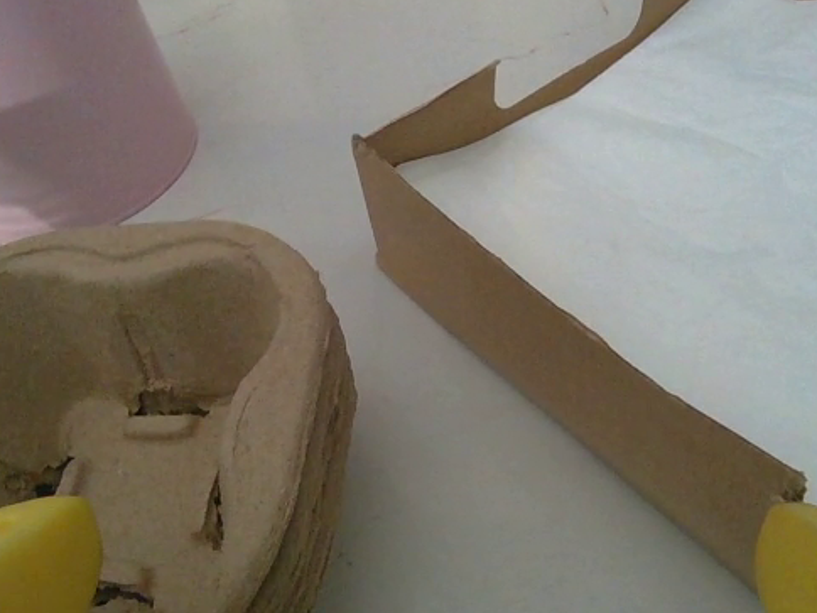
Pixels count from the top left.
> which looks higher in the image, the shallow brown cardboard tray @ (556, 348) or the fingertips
The shallow brown cardboard tray @ (556, 348).
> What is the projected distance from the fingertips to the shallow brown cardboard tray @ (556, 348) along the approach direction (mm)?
~65 millimeters.
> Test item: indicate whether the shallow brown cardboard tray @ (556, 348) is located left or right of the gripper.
Right.
